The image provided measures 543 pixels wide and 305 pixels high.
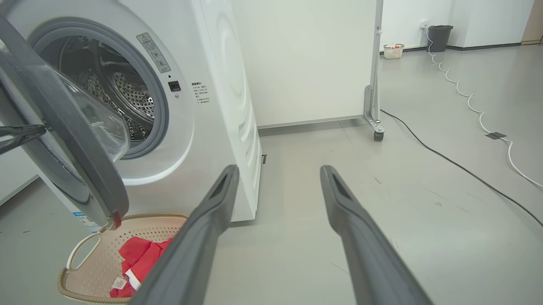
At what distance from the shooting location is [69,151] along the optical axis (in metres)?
0.27

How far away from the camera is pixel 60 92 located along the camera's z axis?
253mm

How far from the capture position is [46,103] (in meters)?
0.24

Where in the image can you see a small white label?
(117,283)

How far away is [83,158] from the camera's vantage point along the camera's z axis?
281 millimetres

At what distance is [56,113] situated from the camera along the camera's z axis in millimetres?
249

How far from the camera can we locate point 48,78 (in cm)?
24.1

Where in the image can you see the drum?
(123, 93)

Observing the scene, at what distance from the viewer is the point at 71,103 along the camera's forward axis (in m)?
0.26
